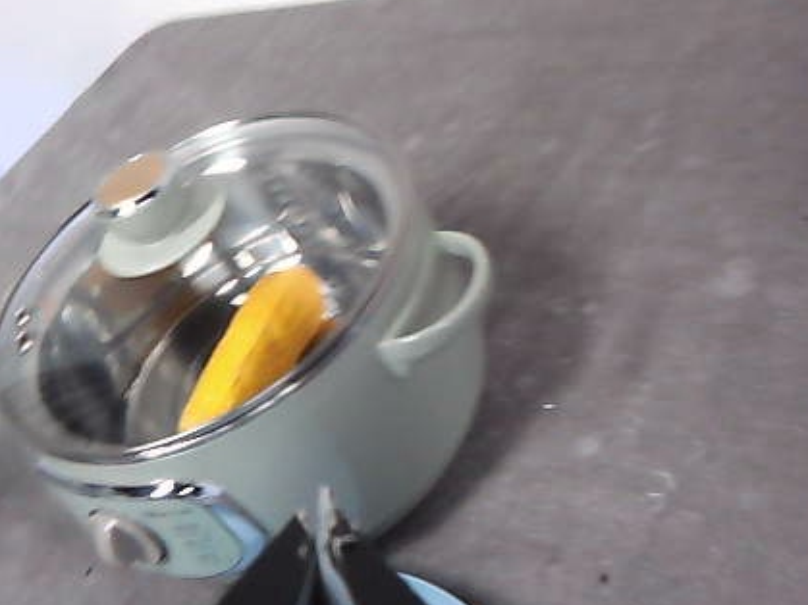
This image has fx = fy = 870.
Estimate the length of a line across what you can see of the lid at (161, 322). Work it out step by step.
Actual size ~ 22.7 cm
Opposite edges: (39, 445), (355, 129)
Size in the image = sqrt((355 - 39)**2 + (445 - 129)**2) = 447 px
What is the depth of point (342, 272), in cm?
51.8
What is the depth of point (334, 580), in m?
0.108
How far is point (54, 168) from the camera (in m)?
0.902
